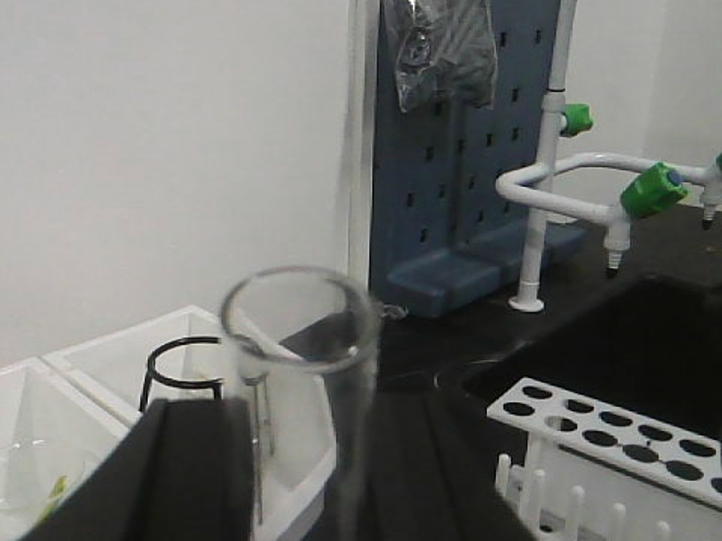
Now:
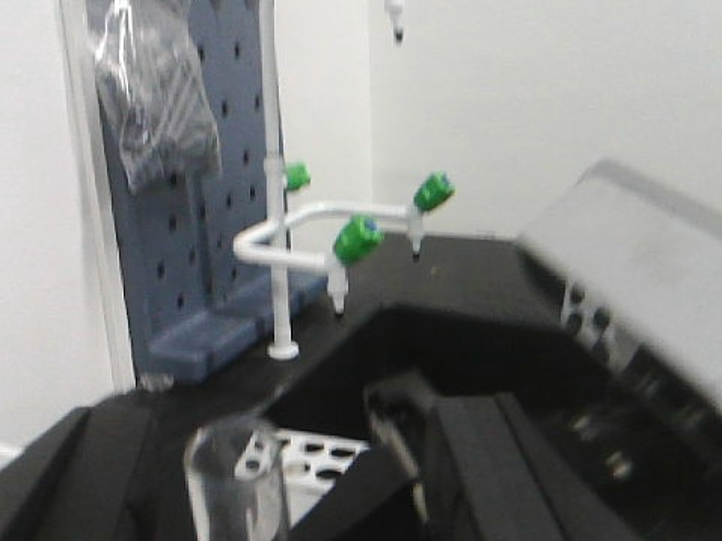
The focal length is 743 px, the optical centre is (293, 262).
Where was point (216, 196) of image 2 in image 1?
[476, 133]
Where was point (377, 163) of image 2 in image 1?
[655, 122]
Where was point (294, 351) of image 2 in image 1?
[539, 306]
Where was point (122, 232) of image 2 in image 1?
[381, 155]
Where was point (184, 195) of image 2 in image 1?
[445, 126]
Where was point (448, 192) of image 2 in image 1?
out of view
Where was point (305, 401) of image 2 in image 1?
[548, 359]
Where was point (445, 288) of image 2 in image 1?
out of view
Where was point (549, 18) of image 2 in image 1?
out of view
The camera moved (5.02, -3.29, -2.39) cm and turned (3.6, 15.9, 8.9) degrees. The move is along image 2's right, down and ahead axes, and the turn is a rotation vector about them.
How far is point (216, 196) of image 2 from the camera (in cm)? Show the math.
In image 1: (476, 133)
Lens distortion: small
Without the rotation = (476, 133) rotated by (-3.6, -15.9, -8.9) degrees = (249, 173)
Shift in x = 249 - 216 = 33 px
Pixels from centre = 249 - 293 = -44 px
Depth = (focal length · move right - pixels from centre · move ahead) / shift = (743 · 5.02 - (-44) · (-2.39)) / 33 = (3729.86 - 105.16) / 33 = 3624.7 / 33 = 109.8 cm
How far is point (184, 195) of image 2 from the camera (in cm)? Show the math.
In image 1: (445, 126)
Lens distortion: small
Without the rotation = (445, 126) rotated by (-3.6, -15.9, -8.9) degrees = (218, 170)
Shift in x = 218 - 184 = 34 px
Pixels from centre = 218 - 293 = -75 px
Depth = (focal length · move right - pixels from centre · move ahead) / shift = (743 · 5.02 - (-75) · (-2.39)) / 34 = (3729.86 - 179.25) / 34 = 3550.61 / 34 = 104.4 cm
